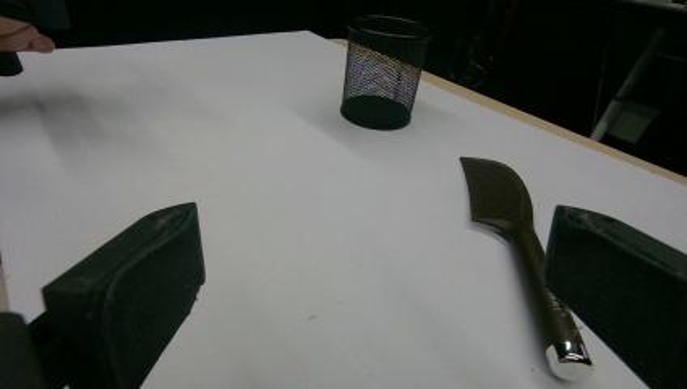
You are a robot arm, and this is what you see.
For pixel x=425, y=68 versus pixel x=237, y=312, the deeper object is pixel x=425, y=68.
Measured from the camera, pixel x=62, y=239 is 21.7 cm away.
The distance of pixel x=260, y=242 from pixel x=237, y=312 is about 5.3 cm.
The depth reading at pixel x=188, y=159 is 30.1 cm.
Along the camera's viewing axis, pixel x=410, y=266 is 22.9 cm out.
